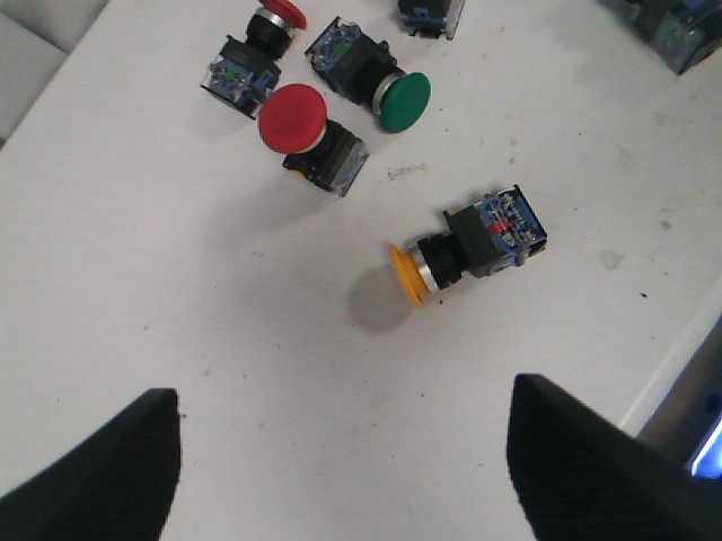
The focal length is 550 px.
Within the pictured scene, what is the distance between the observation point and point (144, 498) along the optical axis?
0.089m

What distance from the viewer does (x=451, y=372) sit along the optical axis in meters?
0.302

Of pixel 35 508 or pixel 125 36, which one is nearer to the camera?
pixel 35 508

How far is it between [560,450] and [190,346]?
302mm

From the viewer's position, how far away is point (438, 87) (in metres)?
0.340

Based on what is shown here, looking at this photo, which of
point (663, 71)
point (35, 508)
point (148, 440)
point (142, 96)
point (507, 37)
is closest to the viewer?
point (35, 508)

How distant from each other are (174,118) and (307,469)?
253 millimetres

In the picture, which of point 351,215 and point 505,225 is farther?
point 351,215

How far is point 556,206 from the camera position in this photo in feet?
0.998

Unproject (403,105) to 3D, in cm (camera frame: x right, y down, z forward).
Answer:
(2.4, -8.1, 32.0)

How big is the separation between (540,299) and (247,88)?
0.222 metres

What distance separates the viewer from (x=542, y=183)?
309mm

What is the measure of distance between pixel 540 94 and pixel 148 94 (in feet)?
0.899

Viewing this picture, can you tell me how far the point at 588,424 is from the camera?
0.279ft

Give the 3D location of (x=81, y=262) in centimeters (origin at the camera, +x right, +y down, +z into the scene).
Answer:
(-19.7, 1.2, 39.2)

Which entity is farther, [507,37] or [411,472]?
[507,37]

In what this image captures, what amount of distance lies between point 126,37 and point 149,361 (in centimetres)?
24.5

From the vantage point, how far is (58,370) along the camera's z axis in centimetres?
37.8

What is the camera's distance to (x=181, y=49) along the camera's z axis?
40.7 cm

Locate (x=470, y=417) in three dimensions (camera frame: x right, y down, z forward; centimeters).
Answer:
(5.8, 9.2, 29.6)

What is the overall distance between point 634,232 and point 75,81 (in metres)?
0.406

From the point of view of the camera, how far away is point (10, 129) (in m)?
0.433

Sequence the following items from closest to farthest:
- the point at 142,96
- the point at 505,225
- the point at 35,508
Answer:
the point at 35,508 < the point at 505,225 < the point at 142,96
